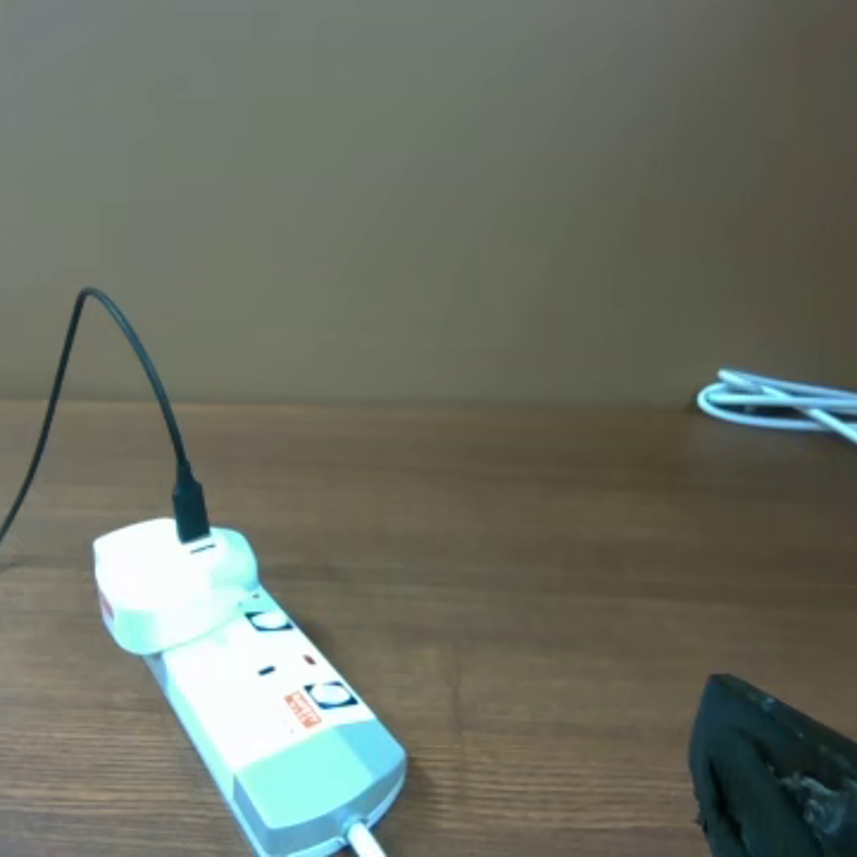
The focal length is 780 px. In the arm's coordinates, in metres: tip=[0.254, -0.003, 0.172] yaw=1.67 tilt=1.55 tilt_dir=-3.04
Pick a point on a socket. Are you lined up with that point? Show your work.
Socket: at (270, 701)
Spot straight below the gripper: below the image
Offset right in the image ~ -0.019 m
Offset up in the image ~ 0.163 m
Image right, in the arm's axes = (cos(yaw), sin(yaw)) = (cos(1.67), sin(1.67)) = (-0.099, 0.995)
Image up, in the arm's axes = (-sin(yaw), cos(yaw)) = (-0.995, -0.099)
Move = offset right * image right + offset up * image up = -0.019 * (-0.099, 0.995) + 0.163 * (-0.995, -0.099) = (-0.160, -0.035) m
Goal = tip + move = (0.254, -0.003) + (-0.160, -0.035) = (0.094, -0.038) m
Length of the move = sqrt((-0.160)**2 + (-0.035)**2) = 0.164 m
Lined up (within 0.02 m)? 0.164 >= 0.02, so no
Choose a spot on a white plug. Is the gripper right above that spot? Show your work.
White plug: at (172, 584)
Spot straight below the gripper: below the image
Offset right in the image ~ -0.064 m
Offset up in the image ~ 0.198 m
Image right, in the arm's axes = (cos(yaw), sin(yaw)) = (cos(1.67), sin(1.67)) = (-0.099, 0.995)
Image up, in the arm's axes = (-sin(yaw), cos(yaw)) = (-0.995, -0.099)
Move = offset right * image right + offset up * image up = -0.064 * (-0.099, 0.995) + 0.198 * (-0.995, -0.099) = (-0.191, -0.083) m
Goal = tip + move = (0.254, -0.003) + (-0.191, -0.083) = (0.063, -0.086) m
Length of the move = sqrt((-0.191)**2 + (-0.083)**2) = 0.208 m
Lined up (within 0.02 m)? 0.208 >= 0.02, so no
